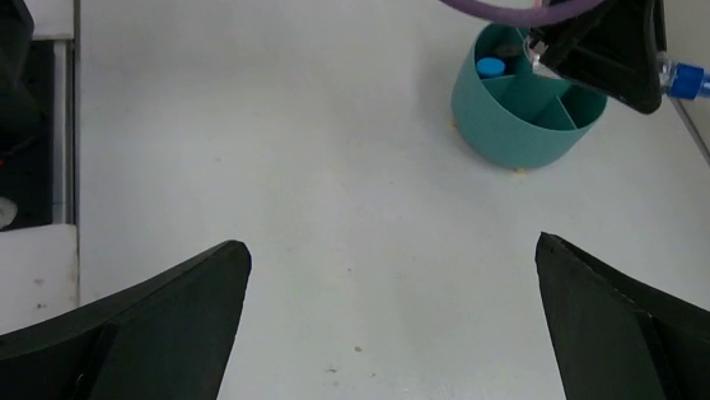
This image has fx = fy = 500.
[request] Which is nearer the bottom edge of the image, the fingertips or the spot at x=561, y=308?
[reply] The spot at x=561, y=308 is closer to the bottom edge than the fingertips.
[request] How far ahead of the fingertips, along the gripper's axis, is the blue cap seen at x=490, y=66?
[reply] Estimated 30.0cm.
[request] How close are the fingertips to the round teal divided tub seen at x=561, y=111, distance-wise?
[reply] I'd put it at 38.0cm.
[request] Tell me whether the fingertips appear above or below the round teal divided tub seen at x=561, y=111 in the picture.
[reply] The fingertips appear below the round teal divided tub seen at x=561, y=111 in the picture.
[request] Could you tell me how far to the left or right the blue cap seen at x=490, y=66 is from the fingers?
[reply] For the blue cap seen at x=490, y=66: 8.1cm right.
